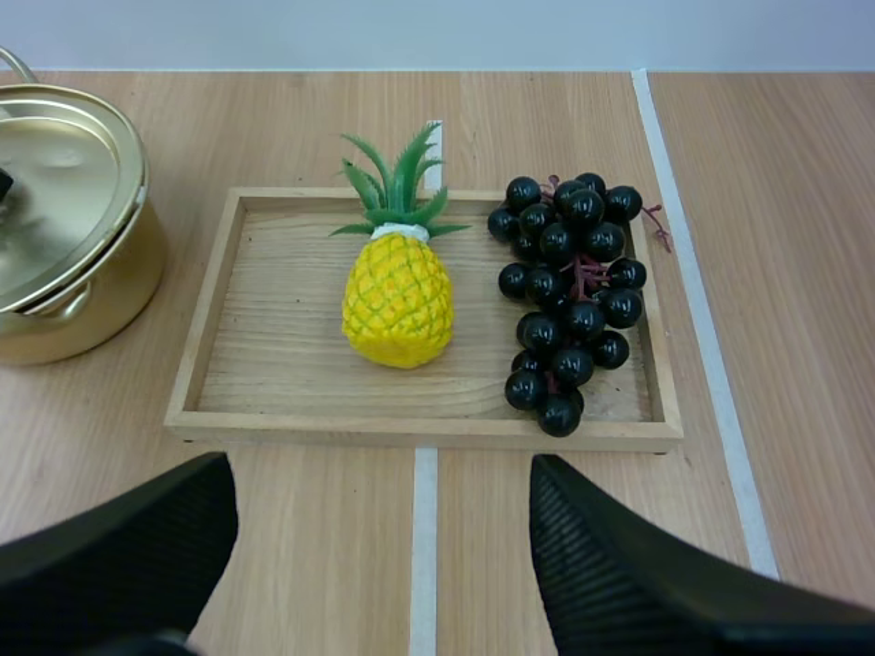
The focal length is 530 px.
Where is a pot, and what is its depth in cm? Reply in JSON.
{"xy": [84, 246], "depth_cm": 25.5}
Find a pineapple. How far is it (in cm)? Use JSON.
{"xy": [399, 290], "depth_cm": 25.2}
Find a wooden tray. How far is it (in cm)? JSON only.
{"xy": [271, 372], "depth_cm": 29.6}
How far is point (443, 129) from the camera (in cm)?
39.5
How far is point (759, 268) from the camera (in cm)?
33.5
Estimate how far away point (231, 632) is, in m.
0.244
